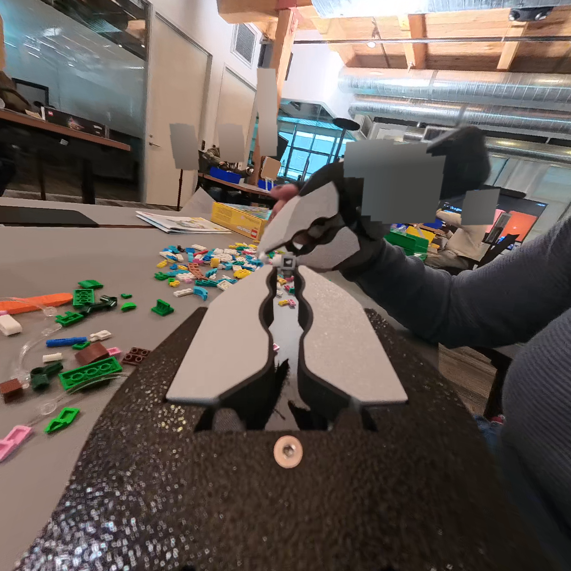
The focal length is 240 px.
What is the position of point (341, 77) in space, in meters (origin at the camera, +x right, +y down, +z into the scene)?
(1.030, -3.816, 4.401)

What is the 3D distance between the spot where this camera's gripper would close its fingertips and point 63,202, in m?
0.621

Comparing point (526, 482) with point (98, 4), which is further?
point (98, 4)

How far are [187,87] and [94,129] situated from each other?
9.919 feet

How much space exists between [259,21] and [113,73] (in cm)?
212.7

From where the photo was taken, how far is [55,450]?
12.8 cm

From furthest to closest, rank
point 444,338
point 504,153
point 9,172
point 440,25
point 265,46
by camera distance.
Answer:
point 504,153, point 265,46, point 440,25, point 9,172, point 444,338

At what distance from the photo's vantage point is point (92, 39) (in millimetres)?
2697

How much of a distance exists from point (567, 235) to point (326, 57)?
5.559m

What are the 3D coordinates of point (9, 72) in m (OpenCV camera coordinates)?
(-2.701, -2.089, 2.348)

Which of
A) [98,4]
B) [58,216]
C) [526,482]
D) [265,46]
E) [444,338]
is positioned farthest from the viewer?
[265,46]

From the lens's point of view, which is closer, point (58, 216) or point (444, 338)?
point (444, 338)

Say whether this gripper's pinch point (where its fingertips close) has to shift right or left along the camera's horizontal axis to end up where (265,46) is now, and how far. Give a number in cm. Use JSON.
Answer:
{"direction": "left", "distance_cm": 36.2}

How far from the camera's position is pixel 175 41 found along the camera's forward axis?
3.307m

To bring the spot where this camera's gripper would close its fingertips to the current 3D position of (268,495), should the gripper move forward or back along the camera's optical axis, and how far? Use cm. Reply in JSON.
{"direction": "back", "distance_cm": 10.0}

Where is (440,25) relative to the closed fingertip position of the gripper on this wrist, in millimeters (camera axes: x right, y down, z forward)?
(2169, -3640, 3213)

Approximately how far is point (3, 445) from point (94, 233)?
14.93 inches

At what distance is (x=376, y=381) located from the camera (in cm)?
6.8

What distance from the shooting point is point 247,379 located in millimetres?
68

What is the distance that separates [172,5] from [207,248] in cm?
459.0

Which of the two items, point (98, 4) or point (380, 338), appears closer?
point (380, 338)

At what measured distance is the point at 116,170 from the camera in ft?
11.433

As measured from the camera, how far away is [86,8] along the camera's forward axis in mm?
2570

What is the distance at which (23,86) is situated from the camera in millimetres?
1793

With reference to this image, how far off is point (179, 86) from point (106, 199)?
6.623 ft

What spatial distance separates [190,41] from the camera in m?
3.451

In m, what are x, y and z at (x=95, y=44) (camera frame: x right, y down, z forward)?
(-2.168, -2.752, 2.731)
